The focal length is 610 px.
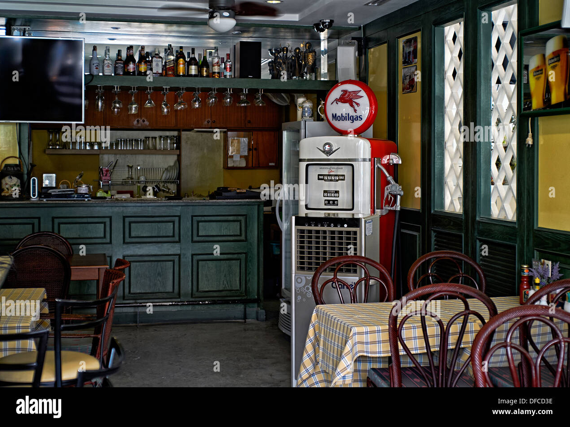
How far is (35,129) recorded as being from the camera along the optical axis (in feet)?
30.5

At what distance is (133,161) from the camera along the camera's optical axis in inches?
383

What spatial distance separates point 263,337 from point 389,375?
299cm

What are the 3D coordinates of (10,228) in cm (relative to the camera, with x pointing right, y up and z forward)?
(-262, -15, 579)

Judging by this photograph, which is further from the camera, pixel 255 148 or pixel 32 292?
pixel 255 148

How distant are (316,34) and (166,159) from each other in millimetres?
4312

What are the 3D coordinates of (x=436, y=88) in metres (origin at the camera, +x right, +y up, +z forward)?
(1.18, 0.98, 4.74)

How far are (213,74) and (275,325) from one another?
8.56 ft

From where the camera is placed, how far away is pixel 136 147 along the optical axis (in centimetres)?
959

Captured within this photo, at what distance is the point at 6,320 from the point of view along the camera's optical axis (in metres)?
2.90

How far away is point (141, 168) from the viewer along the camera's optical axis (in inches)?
384

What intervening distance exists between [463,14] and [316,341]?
2.68m

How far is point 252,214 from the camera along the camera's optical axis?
6226mm

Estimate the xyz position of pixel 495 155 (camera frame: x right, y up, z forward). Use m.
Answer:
(1.45, 0.40, 4.19)

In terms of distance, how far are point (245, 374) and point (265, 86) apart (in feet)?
9.66

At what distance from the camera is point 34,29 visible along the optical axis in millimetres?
6126

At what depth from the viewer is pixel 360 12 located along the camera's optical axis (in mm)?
5509

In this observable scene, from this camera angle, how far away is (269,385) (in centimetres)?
431

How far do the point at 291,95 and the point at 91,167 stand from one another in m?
3.38

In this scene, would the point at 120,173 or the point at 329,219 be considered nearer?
the point at 329,219
